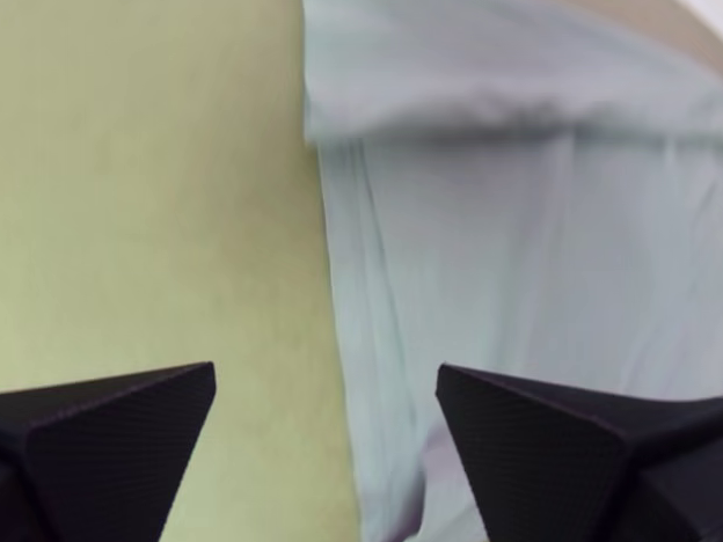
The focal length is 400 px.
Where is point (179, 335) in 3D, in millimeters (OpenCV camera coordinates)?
(-89, 32, 180)

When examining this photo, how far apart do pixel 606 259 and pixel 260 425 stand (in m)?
0.248

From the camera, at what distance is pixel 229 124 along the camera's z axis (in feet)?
0.630

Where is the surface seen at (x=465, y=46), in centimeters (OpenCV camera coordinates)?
(7.1, -14.8, 22.9)

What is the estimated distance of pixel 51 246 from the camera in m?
0.165

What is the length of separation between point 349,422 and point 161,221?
0.141 metres

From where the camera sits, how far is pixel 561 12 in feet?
0.849

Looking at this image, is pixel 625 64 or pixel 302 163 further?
pixel 625 64

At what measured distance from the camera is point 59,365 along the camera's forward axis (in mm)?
163

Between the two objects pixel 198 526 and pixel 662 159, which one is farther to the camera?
pixel 662 159

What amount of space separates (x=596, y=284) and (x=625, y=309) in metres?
0.040

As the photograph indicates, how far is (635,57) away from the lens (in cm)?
28.2

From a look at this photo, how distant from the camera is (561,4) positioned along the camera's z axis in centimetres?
26.1

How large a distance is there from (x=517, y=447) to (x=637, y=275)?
0.262 meters

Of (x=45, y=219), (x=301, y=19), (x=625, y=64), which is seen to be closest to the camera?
(x=45, y=219)

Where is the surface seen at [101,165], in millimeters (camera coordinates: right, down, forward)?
(-136, -57, 174)

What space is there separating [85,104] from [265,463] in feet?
0.733

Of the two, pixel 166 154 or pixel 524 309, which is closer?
pixel 166 154

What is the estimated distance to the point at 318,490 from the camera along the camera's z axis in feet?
0.631

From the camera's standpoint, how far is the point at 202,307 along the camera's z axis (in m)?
0.184

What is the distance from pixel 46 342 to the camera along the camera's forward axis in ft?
0.530

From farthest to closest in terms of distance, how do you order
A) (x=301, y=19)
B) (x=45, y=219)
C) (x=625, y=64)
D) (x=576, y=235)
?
(x=625, y=64)
(x=576, y=235)
(x=301, y=19)
(x=45, y=219)

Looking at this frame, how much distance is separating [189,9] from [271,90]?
8.2 cm
